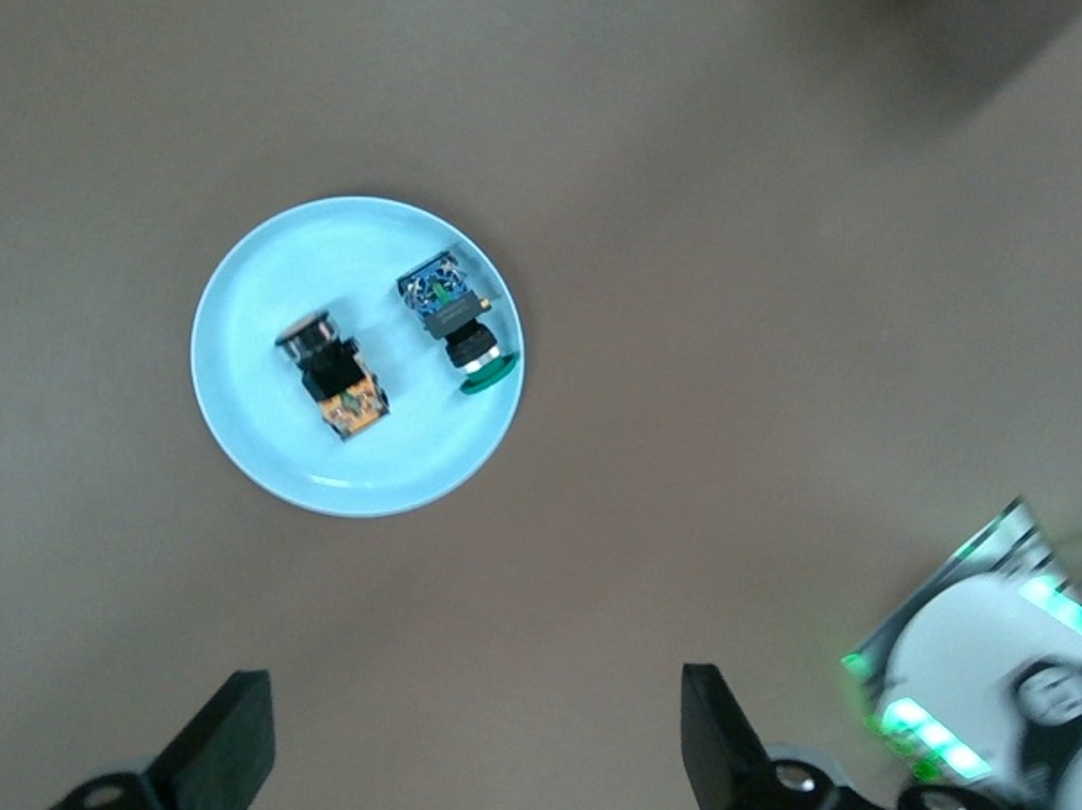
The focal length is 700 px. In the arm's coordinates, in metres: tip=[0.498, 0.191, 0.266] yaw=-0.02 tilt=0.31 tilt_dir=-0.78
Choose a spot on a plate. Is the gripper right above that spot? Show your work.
Plate: pixel (333, 254)
Going straight down, the gripper lands at: (404, 392)
Offset right in the picture ≈ -0.035 m
Offset up in the picture ≈ 0.082 m
Picture right, in the arm's axes = (cos(yaw), sin(yaw)) = (cos(-0.02), sin(-0.02)) = (1.000, -0.020)
Picture up, in the arm's axes = (-sin(yaw), cos(yaw)) = (0.020, 1.000)
Move = offset right × picture right + offset up × picture up = -0.035 × (1.000, -0.020) + 0.082 × (0.020, 1.000) = (-0.033, 0.083) m
New position = tip + move = (0.498, 0.191) + (-0.033, 0.083) = (0.465, 0.274) m
Length of the move = √((-0.033)² + 0.083²) = 0.089 m
Lined up (within 0.02 m)? 0.089 ≥ 0.02, so no
